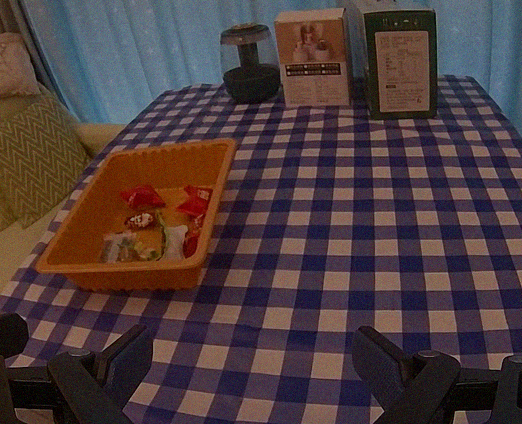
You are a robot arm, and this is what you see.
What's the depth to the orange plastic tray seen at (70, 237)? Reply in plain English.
The camera is 50.1 cm from the orange plastic tray seen at (70, 237).
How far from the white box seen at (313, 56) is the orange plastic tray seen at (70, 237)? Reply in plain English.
Estimated: 55.7 cm.
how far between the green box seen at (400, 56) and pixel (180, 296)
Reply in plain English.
~53.4 cm
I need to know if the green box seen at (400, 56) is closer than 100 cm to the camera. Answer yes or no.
Yes
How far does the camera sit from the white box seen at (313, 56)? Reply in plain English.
About 77.0 cm from the camera.
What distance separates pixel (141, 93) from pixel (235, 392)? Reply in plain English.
About 130.7 cm apart.
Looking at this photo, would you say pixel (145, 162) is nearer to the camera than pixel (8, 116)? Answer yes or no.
Yes
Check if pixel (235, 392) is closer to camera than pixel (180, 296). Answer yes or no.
Yes
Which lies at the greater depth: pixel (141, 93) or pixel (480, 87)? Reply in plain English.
Pixel (141, 93) lies farther out.
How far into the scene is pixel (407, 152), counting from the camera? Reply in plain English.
63.2 cm.
